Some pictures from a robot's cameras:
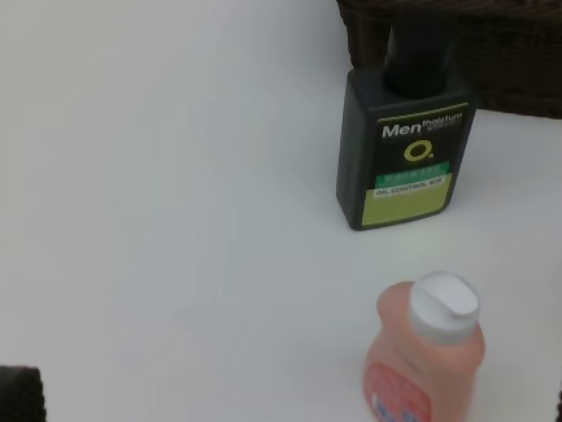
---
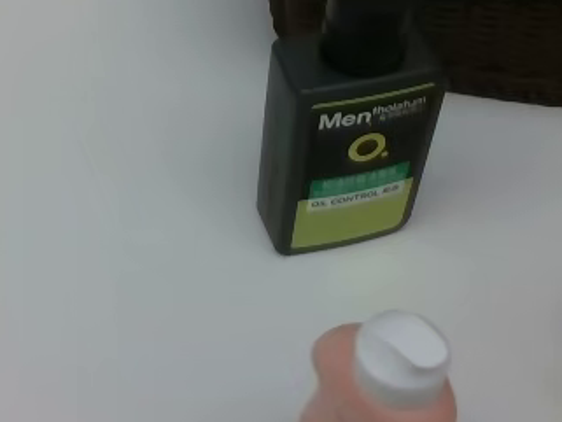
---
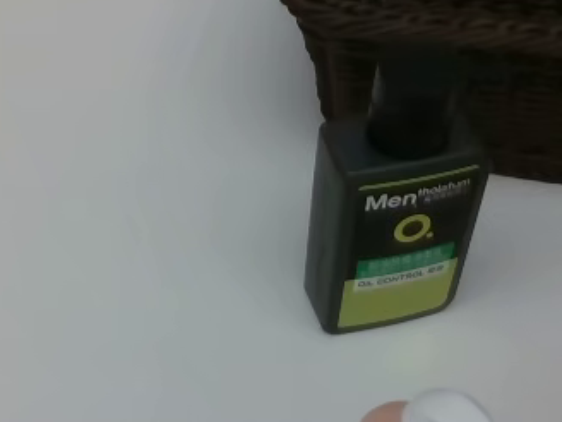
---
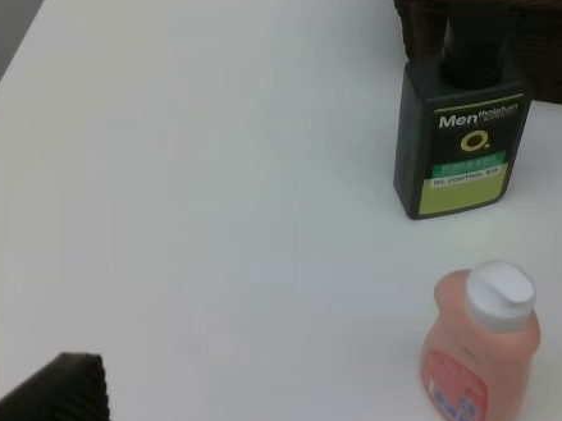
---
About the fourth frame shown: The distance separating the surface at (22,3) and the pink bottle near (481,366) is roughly 727 mm.
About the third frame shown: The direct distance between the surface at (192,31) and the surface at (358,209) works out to 277 mm.
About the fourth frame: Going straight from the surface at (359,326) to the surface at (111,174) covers 213 mm.
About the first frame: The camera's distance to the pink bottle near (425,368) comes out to 340 mm.
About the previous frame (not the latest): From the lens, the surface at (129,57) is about 677 mm away.
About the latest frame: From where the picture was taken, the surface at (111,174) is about 565 mm away.
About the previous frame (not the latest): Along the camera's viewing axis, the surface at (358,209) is 464 mm out.
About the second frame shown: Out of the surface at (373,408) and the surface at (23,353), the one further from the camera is the surface at (23,353).
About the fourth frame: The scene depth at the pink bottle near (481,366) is 381 mm.
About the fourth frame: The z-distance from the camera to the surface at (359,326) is 477 mm.
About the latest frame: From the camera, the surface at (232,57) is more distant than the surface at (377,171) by 84 mm.
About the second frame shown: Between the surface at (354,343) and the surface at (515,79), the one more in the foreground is the surface at (354,343).
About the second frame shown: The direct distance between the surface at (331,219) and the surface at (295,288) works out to 38 mm.
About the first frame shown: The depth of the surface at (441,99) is 404 mm.
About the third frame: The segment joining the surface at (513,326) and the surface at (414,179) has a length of 122 mm.
